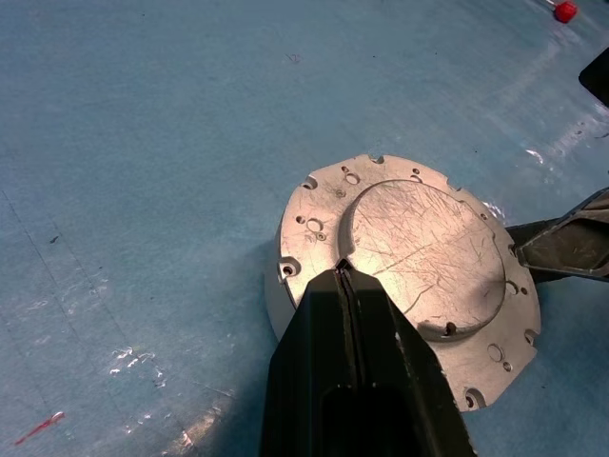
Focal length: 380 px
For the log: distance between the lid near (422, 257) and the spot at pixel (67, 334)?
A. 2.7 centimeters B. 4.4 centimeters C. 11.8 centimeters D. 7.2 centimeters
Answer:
C
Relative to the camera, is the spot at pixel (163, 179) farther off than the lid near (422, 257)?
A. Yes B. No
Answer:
A
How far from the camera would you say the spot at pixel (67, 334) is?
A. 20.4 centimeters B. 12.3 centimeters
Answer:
B
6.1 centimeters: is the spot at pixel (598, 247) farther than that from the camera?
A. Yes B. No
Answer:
A
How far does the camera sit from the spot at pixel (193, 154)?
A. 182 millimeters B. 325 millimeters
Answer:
A
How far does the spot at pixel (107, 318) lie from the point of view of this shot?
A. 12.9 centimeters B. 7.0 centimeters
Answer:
A
